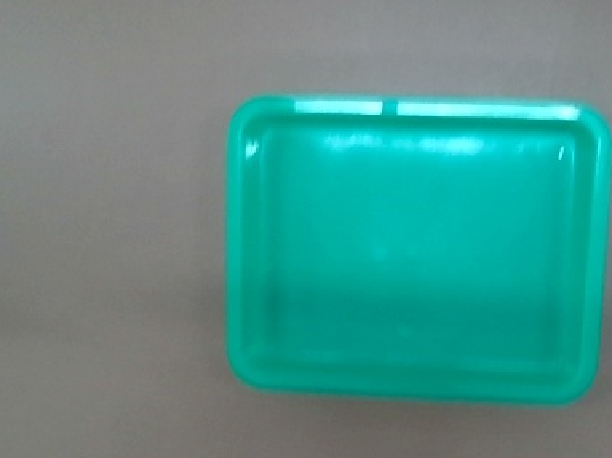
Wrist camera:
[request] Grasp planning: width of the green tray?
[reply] Roughly 0.328 metres
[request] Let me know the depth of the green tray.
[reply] Roughly 0.569 metres
